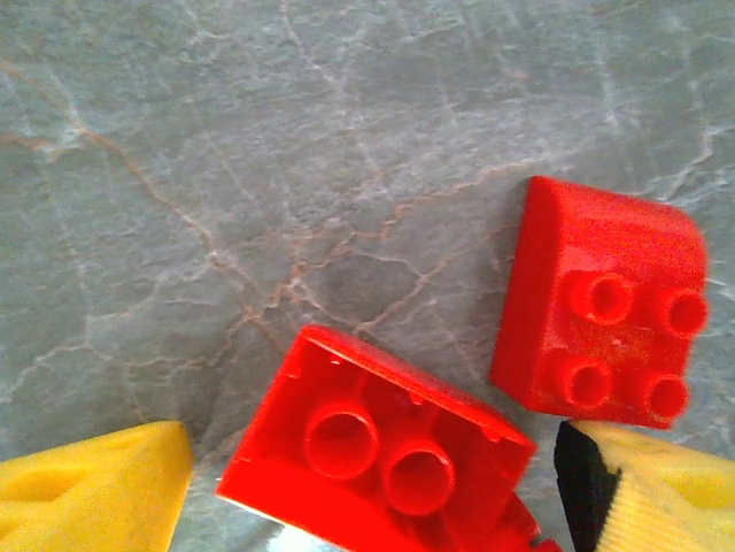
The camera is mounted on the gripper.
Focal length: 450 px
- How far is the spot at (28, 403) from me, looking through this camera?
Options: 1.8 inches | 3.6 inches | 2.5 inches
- 3.6 inches
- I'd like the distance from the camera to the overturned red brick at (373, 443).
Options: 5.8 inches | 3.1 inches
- 3.1 inches
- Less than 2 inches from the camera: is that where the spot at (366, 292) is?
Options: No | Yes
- No
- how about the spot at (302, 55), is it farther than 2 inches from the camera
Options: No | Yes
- Yes
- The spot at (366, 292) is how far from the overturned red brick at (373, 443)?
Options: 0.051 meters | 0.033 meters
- 0.033 meters
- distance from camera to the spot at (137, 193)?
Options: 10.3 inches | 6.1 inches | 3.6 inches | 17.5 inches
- 3.6 inches
